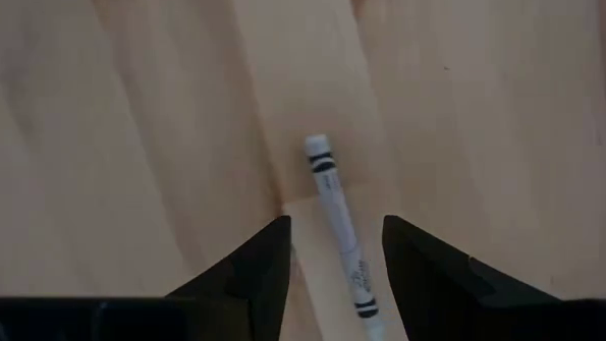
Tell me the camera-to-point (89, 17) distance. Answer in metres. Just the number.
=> 0.126
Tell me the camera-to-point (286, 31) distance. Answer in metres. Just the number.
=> 0.123
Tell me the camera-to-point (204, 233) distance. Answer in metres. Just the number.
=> 0.136
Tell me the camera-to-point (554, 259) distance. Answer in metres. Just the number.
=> 0.130
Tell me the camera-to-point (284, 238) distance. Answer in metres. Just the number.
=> 0.085
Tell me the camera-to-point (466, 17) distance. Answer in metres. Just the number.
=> 0.119
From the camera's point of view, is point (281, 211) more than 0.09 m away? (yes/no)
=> yes
